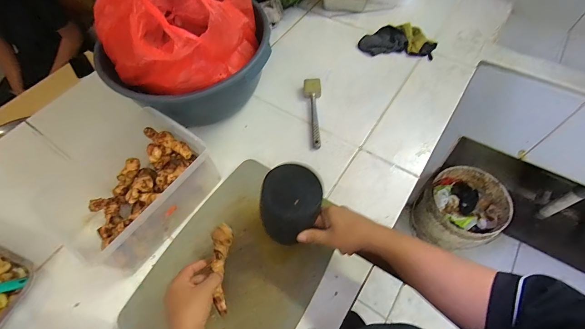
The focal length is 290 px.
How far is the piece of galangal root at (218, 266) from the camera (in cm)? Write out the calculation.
Opposite edges: (224, 222), (220, 315)
True size parallel to the image plane ≈ 15.7 cm
Size in the image = √((224 − 220)² + (315 − 222)²) = 93 px
Depth = focal length × true size / size in the image = 290 × 15.7 / 93 = 49.0 cm
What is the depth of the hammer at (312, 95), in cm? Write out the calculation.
Opposite edges: (311, 78), (315, 149)
True size parallel to the image plane ≈ 17.6 cm
Size in the image = √((315 − 311)² + (149 − 78)²) = 71 px
Depth = focal length × true size / size in the image = 290 × 17.6 / 71 = 71.9 cm
